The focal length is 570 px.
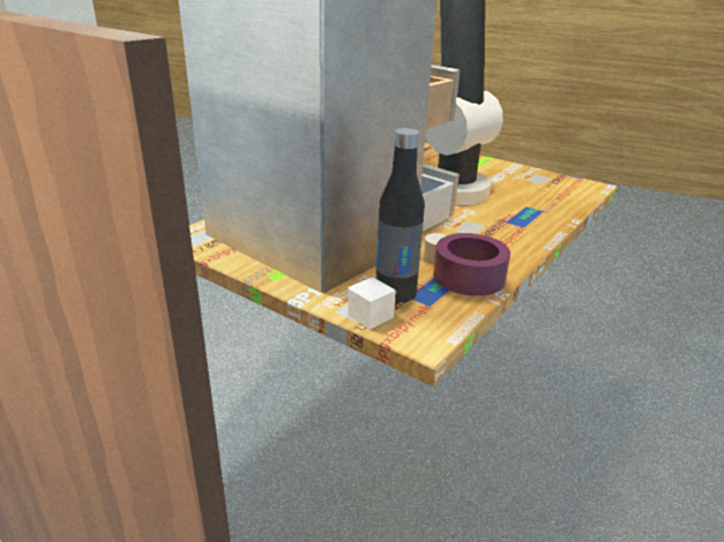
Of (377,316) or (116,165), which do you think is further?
(377,316)

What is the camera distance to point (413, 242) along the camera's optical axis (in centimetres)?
74.6

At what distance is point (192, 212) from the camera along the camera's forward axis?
2811mm

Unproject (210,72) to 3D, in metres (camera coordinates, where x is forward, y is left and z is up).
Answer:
(0.790, 0.210, 0.277)

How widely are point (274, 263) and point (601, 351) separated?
4.731 ft

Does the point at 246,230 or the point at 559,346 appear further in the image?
the point at 559,346

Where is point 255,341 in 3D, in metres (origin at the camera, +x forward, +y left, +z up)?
(1.899, 0.355, -0.237)

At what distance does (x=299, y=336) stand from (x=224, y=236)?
105.4 centimetres

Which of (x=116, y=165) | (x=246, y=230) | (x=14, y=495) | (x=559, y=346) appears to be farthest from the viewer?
(x=559, y=346)

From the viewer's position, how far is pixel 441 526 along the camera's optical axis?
130.4cm

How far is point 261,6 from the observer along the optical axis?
680 millimetres

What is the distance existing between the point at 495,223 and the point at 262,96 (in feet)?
1.628

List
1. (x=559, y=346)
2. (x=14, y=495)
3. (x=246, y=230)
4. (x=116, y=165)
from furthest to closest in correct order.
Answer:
(x=559, y=346)
(x=246, y=230)
(x=14, y=495)
(x=116, y=165)

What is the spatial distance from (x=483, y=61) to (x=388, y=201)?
45.1 centimetres

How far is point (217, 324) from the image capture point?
6.497 ft

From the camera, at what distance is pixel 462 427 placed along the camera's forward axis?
158.2 centimetres

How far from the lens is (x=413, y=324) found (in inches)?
29.16

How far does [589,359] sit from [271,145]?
1.484 m

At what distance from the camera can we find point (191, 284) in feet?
0.975

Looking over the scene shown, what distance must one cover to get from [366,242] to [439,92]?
0.850ft

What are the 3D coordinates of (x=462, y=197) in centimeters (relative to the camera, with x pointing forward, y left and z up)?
(108.4, -19.2, 14.0)

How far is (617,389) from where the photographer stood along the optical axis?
5.717 feet
